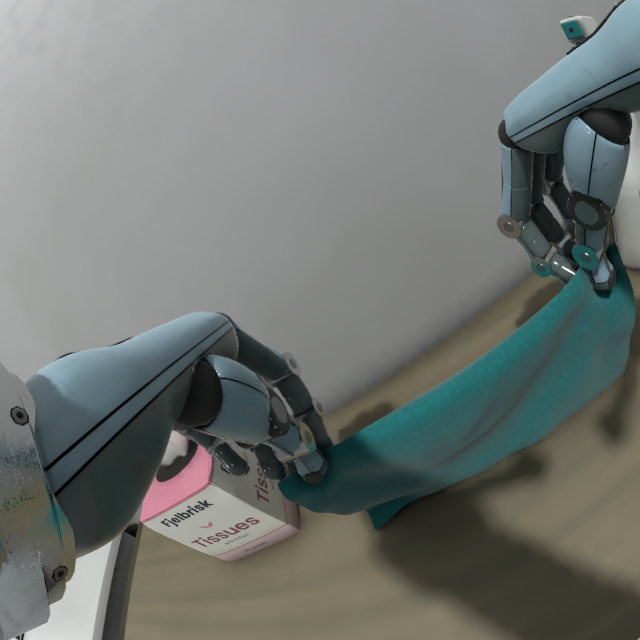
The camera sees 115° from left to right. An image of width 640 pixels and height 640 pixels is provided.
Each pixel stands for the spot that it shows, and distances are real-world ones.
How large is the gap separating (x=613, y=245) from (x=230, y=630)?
1.513 feet

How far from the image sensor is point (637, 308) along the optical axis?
0.672 feet

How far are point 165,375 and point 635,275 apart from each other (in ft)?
1.39

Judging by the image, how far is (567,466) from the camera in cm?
17.4

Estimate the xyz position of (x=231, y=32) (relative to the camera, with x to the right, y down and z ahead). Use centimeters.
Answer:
(-7.9, -25.6, 19.3)

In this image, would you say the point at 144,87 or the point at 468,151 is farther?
the point at 468,151

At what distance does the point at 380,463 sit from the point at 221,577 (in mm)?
279

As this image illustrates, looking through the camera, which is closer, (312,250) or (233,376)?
(233,376)

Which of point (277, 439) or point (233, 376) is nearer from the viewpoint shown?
point (233, 376)

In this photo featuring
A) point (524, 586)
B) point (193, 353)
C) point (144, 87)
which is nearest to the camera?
point (193, 353)

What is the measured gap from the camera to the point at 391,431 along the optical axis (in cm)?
16.6

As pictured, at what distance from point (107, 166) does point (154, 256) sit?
10.5 centimetres

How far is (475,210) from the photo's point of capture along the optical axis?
0.986 ft

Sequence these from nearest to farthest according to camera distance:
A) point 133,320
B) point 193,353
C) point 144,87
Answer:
point 193,353 < point 144,87 < point 133,320

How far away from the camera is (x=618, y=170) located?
0.246 feet

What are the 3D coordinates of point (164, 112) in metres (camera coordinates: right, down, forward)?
(-0.140, -0.187, 0.220)

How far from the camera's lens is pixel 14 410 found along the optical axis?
0.118 feet

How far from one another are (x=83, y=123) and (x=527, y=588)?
532 mm

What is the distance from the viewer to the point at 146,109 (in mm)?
214

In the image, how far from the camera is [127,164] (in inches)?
9.25

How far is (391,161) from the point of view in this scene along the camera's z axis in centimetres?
26.9

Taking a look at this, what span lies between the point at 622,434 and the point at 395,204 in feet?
0.95

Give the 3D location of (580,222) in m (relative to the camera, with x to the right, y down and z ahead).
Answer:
(0.126, -0.047, 0.112)
